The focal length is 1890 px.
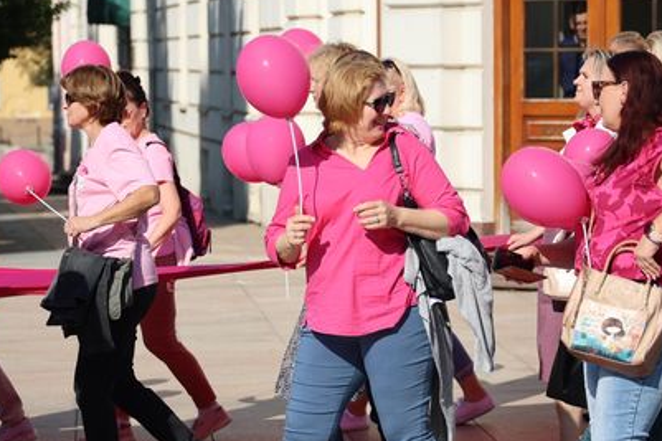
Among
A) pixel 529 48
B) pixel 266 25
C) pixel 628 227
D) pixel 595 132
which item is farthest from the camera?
pixel 266 25

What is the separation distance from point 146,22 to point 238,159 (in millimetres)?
28553

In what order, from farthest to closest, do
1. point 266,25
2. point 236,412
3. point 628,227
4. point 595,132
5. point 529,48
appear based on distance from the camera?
point 266,25 > point 529,48 > point 236,412 > point 595,132 > point 628,227

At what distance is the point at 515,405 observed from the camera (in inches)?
380

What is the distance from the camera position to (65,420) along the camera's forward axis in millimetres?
9471

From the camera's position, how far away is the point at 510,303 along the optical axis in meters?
13.7

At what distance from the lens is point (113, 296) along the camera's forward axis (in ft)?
23.6

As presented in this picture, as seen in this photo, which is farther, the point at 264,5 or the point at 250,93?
the point at 264,5

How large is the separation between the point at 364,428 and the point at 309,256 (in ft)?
9.18

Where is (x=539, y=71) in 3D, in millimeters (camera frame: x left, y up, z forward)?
(-1660, 1185, 15152)

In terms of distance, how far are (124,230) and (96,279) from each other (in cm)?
26

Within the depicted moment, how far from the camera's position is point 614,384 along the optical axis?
5.81 meters

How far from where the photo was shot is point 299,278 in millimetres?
15812

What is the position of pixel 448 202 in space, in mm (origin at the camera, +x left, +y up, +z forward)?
(-385, 60, 6217)

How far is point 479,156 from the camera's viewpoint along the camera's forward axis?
15337 millimetres

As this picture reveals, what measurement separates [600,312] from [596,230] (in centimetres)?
32

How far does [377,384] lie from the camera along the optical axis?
243 inches

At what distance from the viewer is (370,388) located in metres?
6.25

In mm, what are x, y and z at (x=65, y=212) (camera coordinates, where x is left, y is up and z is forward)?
(3543, 110, 25221)

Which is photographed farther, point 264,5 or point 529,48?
point 264,5

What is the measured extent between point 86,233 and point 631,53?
244 centimetres

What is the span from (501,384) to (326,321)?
435cm

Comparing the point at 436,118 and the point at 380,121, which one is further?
the point at 436,118
